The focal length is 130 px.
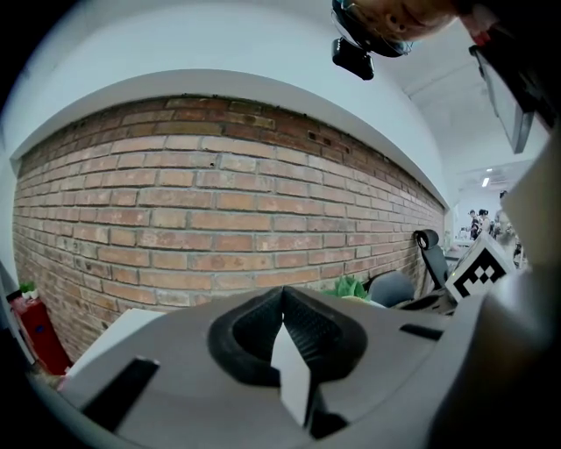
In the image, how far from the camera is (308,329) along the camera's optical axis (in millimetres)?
74

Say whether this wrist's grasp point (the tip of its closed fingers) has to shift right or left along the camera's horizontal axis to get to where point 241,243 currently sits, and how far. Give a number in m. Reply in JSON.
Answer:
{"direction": "left", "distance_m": 0.120}

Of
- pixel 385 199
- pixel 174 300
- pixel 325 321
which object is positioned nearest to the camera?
pixel 325 321

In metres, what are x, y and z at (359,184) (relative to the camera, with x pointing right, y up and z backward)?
(0.353, 0.178, -0.533)

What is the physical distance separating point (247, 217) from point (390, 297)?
74.5 centimetres

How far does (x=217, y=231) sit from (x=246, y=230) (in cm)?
8.0

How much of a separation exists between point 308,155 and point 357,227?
35.4 centimetres

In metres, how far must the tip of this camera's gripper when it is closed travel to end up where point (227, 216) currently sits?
0.30

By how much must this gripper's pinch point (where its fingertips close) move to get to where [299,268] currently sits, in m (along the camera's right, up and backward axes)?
(0.051, -0.095, -0.311)

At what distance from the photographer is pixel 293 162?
42.2cm

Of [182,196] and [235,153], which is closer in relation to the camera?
[182,196]

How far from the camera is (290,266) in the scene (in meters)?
0.41

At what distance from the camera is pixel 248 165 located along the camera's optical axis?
0.37 m

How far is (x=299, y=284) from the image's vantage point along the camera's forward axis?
41.8cm

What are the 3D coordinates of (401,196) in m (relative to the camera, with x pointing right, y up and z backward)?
(0.785, 0.178, -0.686)

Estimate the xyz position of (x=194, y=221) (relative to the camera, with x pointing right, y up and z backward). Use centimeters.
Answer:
(-23.5, 0.7, -31.9)

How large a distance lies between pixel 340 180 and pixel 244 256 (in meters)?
0.46

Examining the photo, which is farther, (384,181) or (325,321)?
(384,181)

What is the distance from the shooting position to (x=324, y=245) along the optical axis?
456 mm

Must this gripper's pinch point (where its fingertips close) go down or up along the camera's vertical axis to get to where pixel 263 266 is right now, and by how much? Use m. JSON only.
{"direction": "down", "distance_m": 0.072}

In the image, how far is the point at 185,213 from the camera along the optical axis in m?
0.31

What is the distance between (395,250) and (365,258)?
12.59 inches

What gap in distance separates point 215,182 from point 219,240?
0.16 metres

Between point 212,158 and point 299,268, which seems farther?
point 299,268

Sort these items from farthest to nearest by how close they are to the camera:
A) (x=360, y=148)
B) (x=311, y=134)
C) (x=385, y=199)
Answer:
(x=385, y=199) > (x=360, y=148) > (x=311, y=134)

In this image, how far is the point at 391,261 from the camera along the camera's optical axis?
0.63m

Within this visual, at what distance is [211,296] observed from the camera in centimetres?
32.6
